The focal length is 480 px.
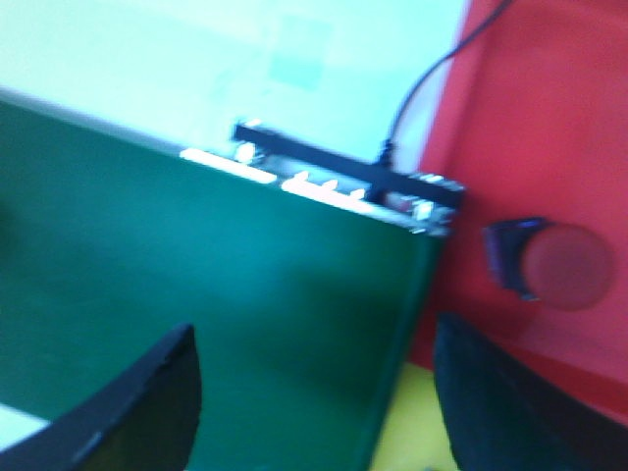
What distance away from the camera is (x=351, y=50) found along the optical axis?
0.29m

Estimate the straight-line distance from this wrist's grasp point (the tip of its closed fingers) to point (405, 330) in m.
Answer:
0.12

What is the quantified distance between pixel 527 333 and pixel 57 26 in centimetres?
33.7

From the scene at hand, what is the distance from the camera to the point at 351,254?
223 mm

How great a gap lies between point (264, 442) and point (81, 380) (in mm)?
93

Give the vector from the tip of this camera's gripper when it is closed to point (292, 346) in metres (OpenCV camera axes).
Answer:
(-0.011, 0.026, 0.112)

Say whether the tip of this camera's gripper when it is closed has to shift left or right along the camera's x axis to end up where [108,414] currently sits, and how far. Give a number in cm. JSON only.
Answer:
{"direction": "left", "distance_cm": 3.4}

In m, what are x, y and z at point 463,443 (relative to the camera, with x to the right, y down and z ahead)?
(0.031, 0.044, 0.098)

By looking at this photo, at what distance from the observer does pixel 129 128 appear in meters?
0.30

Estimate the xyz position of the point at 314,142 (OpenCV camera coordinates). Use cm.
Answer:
(0.2, -4.9, 28.9)

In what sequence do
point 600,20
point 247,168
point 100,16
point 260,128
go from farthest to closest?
point 100,16
point 600,20
point 260,128
point 247,168

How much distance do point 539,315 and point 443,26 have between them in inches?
6.99

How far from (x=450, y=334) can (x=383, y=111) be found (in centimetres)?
20.5

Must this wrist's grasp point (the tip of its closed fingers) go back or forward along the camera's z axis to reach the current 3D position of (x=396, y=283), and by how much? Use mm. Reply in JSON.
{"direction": "forward", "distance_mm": 106}

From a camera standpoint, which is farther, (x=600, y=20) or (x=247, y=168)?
(x=600, y=20)

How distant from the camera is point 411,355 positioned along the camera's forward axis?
0.27 meters

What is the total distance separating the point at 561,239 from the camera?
0.21 meters

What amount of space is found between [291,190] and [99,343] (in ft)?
0.39

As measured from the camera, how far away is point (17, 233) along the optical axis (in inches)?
9.22

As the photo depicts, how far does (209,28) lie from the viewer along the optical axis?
11.51 inches

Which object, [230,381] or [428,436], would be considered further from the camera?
[428,436]

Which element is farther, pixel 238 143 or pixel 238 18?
pixel 238 18

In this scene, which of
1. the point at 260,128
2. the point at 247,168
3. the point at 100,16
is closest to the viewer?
the point at 247,168

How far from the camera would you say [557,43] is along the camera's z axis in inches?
10.86

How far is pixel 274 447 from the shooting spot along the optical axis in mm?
232

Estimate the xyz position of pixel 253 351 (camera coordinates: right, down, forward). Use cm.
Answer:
(-2.7, 6.1, 23.0)

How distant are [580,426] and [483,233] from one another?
226 millimetres
